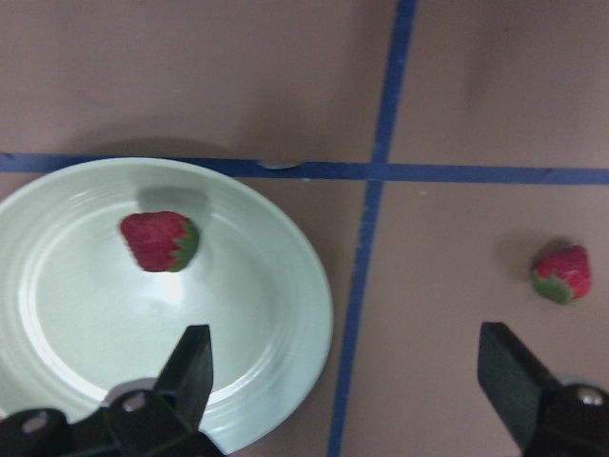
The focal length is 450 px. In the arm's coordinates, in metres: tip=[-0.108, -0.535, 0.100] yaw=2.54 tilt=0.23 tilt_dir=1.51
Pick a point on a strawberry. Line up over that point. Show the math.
Strawberry: at (162, 238)
Where the gripper would land: (314, 227)
Offset right in the image ~ -0.076 m
Offset up in the image ~ 0.011 m (as if seen from straight overhead; perspective puts the point's pixel below the landing spot)
Image right, in the arm's axes = (cos(yaw), sin(yaw)) = (cos(2.54), sin(2.54)) = (-0.824, 0.566)
Image up, in the arm's axes = (-sin(yaw), cos(yaw)) = (-0.566, -0.824)
Move = offset right * image right + offset up * image up = -0.076 * (-0.824, 0.566) + 0.011 * (-0.566, -0.824) = (0.056, -0.052) m
Goal = tip + move = (-0.108, -0.535) + (0.056, -0.052) = (-0.052, -0.587) m
Distance to move = sqrt(0.056**2 + (-0.052)**2) = 0.076 m
Lined up before the move (within 0.02 m)? 0.076 >= 0.02, so no
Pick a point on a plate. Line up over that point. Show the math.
Plate: at (91, 323)
Where the gripper would land: (314, 227)
Offset right in the image ~ -0.128 m
Offset up in the image ~ -0.047 m
Image right, in the arm's axes = (cos(yaw), sin(yaw)) = (cos(2.54), sin(2.54)) = (-0.824, 0.566)
Image up, in the arm's axes = (-sin(yaw), cos(yaw)) = (-0.566, -0.824)
Move = offset right * image right + offset up * image up = -0.128 * (-0.824, 0.566) + (-0.047) * (-0.566, -0.824) = (0.132, -0.034) m
Goal = tip + move = (-0.108, -0.535) + (0.132, -0.034) = (0.024, -0.569) m
Distance to move = sqrt(0.132**2 + (-0.034)**2) = 0.136 m
Lined up before the move (within 0.02 m)? 0.136 >= 0.02, so no
